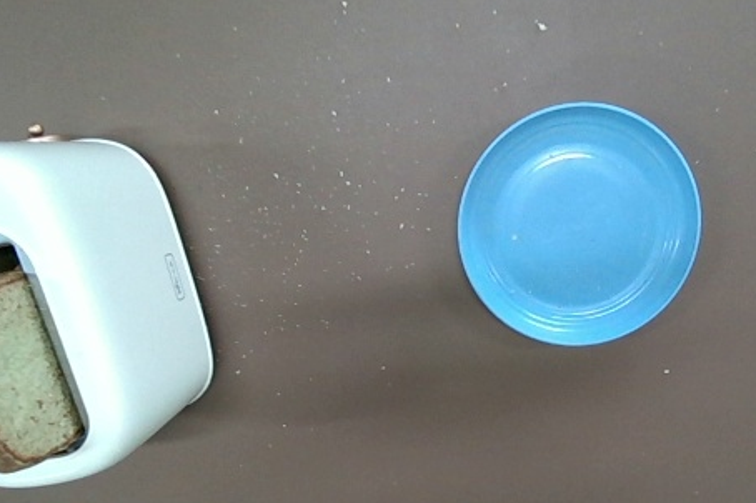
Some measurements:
Where, right or left, would the toaster be in a left-right mirrored copy of the picture?
A: right
B: left
=> A
With 12 o'clock as straight ahead, which is closer to the direction of the toaster for a viewer in front of the camera looking back at it: 9 o'clock or 3 o'clock?
A: 3 o'clock
B: 9 o'clock
=> A
